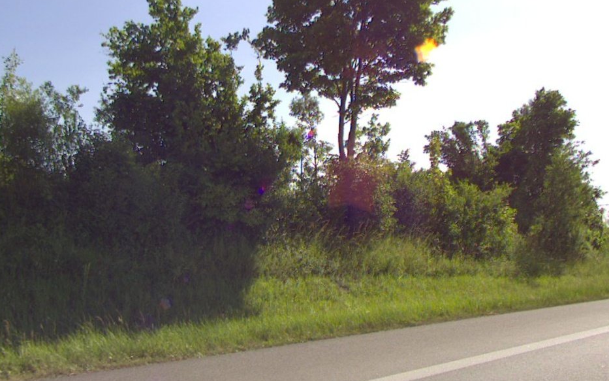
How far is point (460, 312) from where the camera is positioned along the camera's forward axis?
49.0 feet

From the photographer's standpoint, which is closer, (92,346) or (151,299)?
(92,346)

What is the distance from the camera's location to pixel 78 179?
13284 mm

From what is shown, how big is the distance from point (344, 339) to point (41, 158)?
6612mm

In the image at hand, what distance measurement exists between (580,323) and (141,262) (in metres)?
8.75

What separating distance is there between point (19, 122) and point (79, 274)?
306 centimetres

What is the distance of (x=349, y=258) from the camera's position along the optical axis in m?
18.2

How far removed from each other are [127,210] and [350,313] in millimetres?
5050

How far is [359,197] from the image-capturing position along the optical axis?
19172 mm

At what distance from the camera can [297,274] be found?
52.3 ft

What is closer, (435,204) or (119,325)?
(119,325)

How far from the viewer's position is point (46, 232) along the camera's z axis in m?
11.7

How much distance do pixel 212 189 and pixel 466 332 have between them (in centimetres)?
629

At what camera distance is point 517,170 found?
35213 mm

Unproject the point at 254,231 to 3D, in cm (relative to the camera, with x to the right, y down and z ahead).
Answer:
(-128, 98, 1643)

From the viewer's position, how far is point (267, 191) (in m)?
16.2

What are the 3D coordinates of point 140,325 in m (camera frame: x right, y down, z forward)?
(-2.77, 2.18, 10.56)

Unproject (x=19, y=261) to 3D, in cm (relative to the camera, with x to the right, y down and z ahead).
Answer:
(-503, 119, 1084)

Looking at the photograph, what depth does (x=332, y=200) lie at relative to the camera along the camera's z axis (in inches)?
764

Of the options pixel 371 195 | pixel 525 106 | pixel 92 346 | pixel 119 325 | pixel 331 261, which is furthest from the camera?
pixel 525 106

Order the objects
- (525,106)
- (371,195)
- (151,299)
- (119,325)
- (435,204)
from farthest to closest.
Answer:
(525,106)
(435,204)
(371,195)
(151,299)
(119,325)

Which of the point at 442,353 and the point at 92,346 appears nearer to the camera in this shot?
the point at 92,346

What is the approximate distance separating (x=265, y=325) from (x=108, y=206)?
4.30 m
